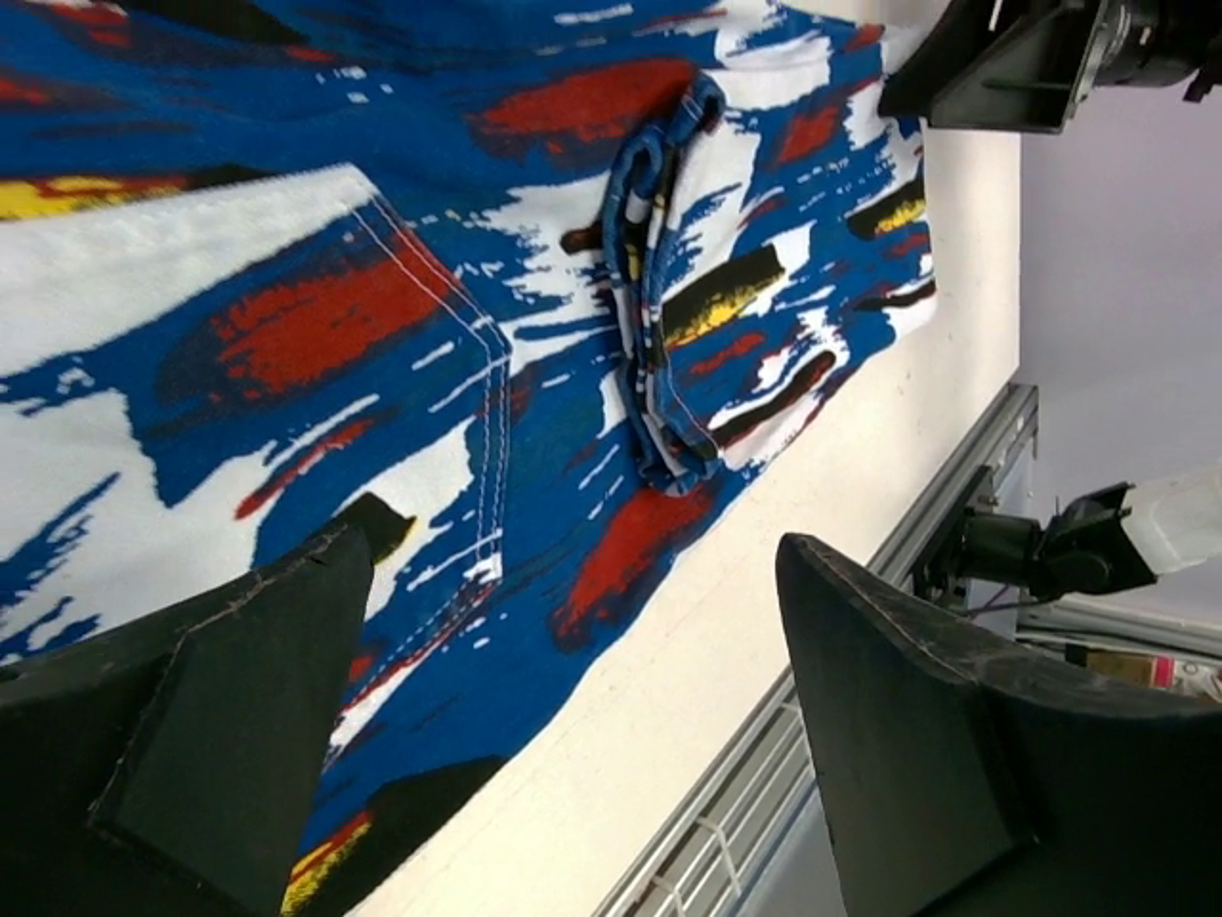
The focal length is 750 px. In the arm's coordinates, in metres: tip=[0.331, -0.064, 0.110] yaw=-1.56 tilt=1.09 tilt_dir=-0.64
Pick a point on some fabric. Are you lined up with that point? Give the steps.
Fabric: at (527, 276)
Where the gripper would land if lowered straight down: (360, 508)
Error right in the picture: about 0.061 m
Error up in the picture: about 0.067 m
Picture right, in the arm's axes = (cos(yaw), sin(yaw)) = (cos(-1.56), sin(-1.56)) = (0.011, -1.000)
Picture up, in the arm's axes = (-sin(yaw), cos(yaw)) = (1.000, 0.011)
Move = error right * picture right + error up * picture up = 0.061 * (0.011, -1.000) + 0.067 * (1.000, 0.011) = (0.068, -0.060) m
Goal = tip + move = (0.331, -0.064) + (0.068, -0.060) = (0.399, -0.124) m
Length of the move = sqrt(0.068^2 + (-0.060)^2) = 0.091 m
Lined up (within 0.02 m)? 0.091 >= 0.02, so no
